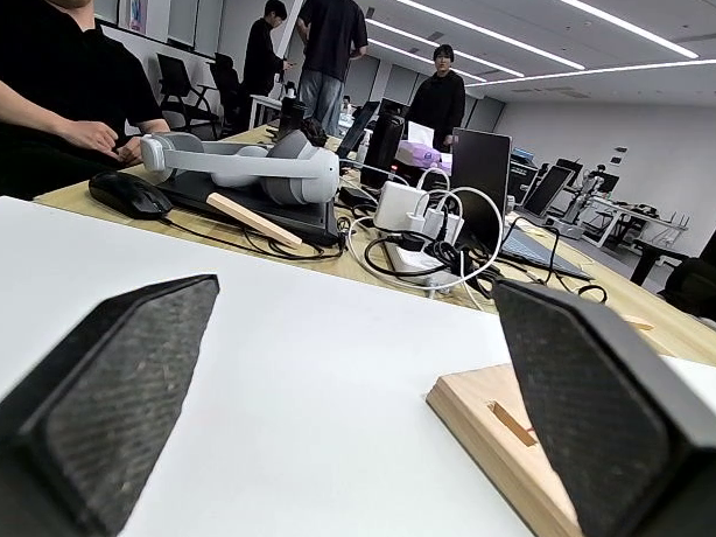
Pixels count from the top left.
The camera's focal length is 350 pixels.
Q1. From where the camera sits, does the spot at pixel column 279, row 181 lie nearer than the spot at pixel column 370, row 488? Write 1 for yes and 0 for no.
A1. 0

Q2. The spot at pixel column 506, row 481 and the spot at pixel column 148, row 410: distance in cm? Digits only.
A2. 23.6

Q3. Between the spot at pixel column 376, row 164 and the spot at pixel column 226, row 523, which is at greater depth?
A3. spot at pixel column 376, row 164

Q4. Please determine how far apart the spot at pixel column 376, row 164 and the spot at pixel column 226, row 523 are. Answer in cm. Digits only.
A4. 103.0

Q5. The spot at pixel column 148, row 410 closer than 3cm to the lens? Write 1 for yes and 0 for no.
A5. 0

Q6. Checking: how far is the spot at pixel column 506, row 481 from my camera right now in cm? Digits only.
A6. 22.4

